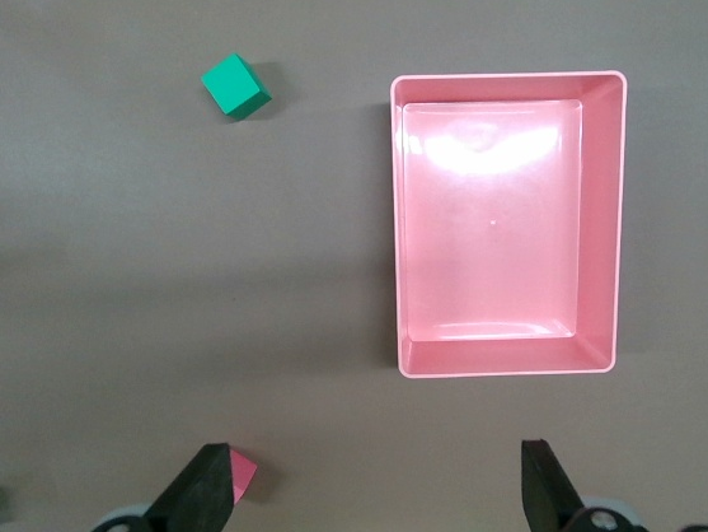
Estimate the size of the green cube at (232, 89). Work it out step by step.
Actual span ≈ 5.4 cm
Opposite edges: (216, 102), (255, 73)
Span in pixels = √((255 − 216)² + (102 − 73)²) = 49 px
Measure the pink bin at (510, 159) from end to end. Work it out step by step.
Actual span ≈ 32.6 cm
Opposite edges: (508, 75), (515, 372)
Span in pixels = √((515 − 508)² + (372 − 75)²) = 297 px
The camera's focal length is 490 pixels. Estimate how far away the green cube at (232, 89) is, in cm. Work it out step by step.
Depth = focal length × actual span / span in pixels = 490 × 5.4 / 49 = 54.0 cm
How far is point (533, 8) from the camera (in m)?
0.57
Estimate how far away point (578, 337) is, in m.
0.63
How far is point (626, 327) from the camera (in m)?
0.64
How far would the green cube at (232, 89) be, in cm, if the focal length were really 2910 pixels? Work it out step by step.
Depth = focal length × actual span / span in pixels = 2910 × 5.4 / 49 = 320.7 cm
